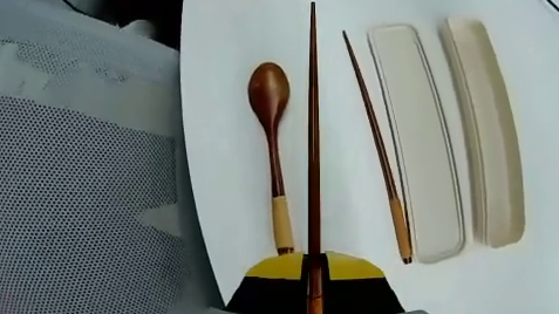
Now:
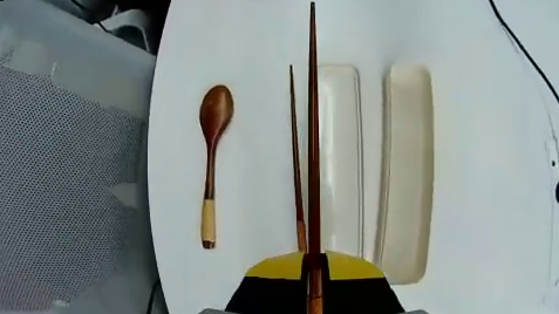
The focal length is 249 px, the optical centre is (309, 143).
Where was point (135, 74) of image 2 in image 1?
[156, 76]
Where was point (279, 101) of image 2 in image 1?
[340, 70]
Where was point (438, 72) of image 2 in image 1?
[485, 24]
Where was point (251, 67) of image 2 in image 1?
[298, 40]
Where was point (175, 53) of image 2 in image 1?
[200, 45]
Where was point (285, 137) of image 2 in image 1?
[357, 108]
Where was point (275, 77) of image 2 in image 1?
[329, 46]
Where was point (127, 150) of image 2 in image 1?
[160, 160]
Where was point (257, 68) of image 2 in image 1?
[305, 40]
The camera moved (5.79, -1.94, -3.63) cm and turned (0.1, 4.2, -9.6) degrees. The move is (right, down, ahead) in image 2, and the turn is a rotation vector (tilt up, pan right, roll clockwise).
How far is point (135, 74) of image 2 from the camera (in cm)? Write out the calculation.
Match in image 1: (156, 76)
Lens distortion: too large to triangulate
Estimated depth ≈ 27.4 cm
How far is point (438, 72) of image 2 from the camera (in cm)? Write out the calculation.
Match in image 1: (485, 24)
Lens distortion: too large to triangulate
Estimated depth ≈ 27.9 cm
